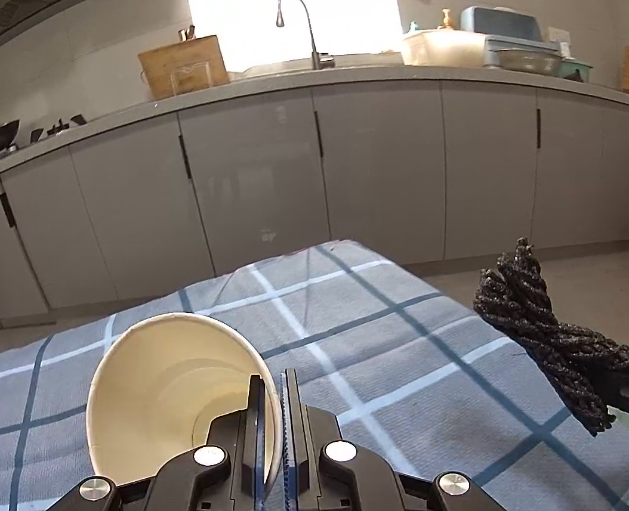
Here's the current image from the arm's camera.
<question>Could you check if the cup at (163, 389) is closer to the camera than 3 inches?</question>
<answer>No.</answer>
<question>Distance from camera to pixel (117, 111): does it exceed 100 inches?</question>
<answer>No.</answer>
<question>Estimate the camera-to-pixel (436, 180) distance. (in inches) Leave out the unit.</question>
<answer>47.7</answer>
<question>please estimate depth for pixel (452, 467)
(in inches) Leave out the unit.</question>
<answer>8.5</answer>
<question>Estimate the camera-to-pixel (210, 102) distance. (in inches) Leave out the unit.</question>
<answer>41.3</answer>
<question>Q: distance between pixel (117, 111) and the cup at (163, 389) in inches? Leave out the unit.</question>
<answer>71.3</answer>
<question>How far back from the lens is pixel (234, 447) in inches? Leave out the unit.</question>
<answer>3.0</answer>
